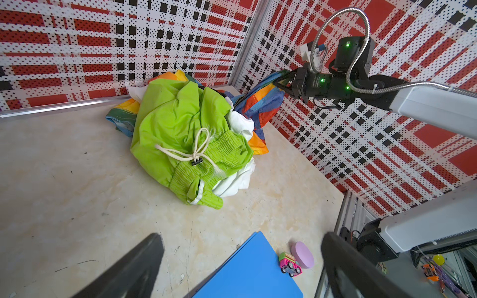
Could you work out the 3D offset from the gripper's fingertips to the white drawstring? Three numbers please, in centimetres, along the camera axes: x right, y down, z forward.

(-8.9, -3.9, 24.9)

